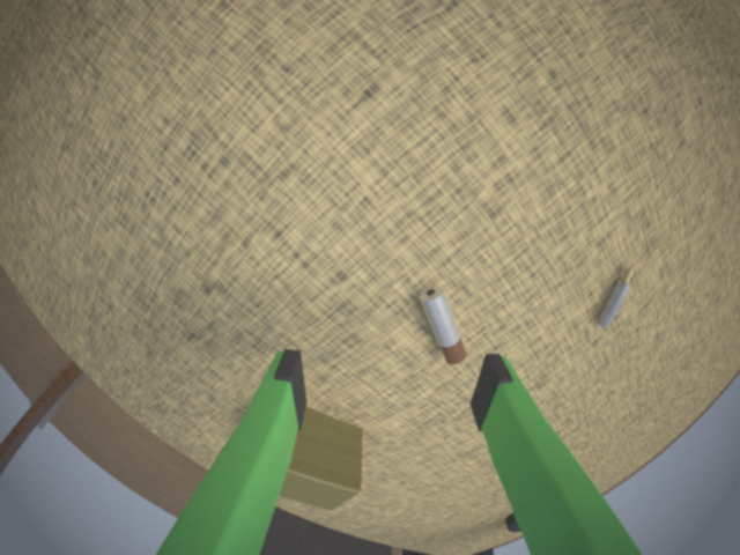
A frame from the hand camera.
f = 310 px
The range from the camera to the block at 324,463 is 7.0 inches.
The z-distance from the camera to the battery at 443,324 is 6.5 inches.
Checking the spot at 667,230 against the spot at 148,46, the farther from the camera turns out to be the spot at 667,230.
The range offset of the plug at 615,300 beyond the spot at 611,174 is 1.0 inches.
